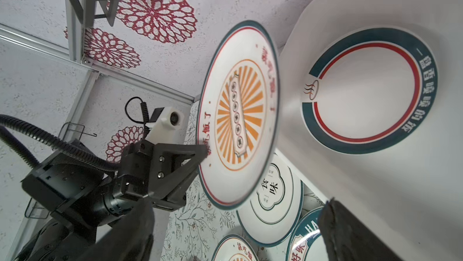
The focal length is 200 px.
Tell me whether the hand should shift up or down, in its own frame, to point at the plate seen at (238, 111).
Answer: down
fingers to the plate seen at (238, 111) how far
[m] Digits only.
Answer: 0.136
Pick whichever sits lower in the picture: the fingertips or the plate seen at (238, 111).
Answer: the fingertips
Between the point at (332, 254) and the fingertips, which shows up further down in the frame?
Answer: the point at (332, 254)
